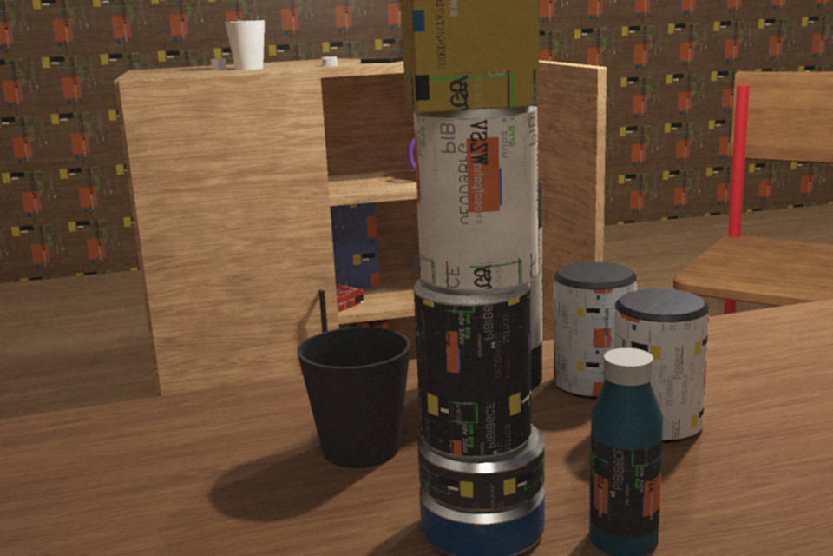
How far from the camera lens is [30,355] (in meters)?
2.928

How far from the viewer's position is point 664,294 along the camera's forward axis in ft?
2.453

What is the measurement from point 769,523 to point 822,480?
0.258 ft

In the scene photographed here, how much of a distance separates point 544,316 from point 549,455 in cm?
92.4

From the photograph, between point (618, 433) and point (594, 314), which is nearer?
point (618, 433)

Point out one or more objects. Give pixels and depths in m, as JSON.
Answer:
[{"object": "bottle", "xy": [626, 457], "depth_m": 0.567}]

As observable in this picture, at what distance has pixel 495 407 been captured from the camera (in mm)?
563

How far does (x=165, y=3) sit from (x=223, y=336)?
233.8 cm

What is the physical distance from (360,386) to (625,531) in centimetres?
21.9

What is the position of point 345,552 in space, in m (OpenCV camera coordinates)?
(-0.047, 0.183, 0.608)

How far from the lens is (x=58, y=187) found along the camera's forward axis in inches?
145.29

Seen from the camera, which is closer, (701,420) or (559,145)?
(701,420)

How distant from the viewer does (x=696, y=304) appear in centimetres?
72.2

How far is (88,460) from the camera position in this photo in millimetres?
748

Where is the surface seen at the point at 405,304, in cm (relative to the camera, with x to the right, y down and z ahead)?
(-2.1, 5.2, 177.2)

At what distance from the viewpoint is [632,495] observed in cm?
57.4

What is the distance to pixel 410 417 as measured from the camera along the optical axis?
0.800 m

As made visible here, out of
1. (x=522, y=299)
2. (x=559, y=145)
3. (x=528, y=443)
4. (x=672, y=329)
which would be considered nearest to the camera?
(x=522, y=299)
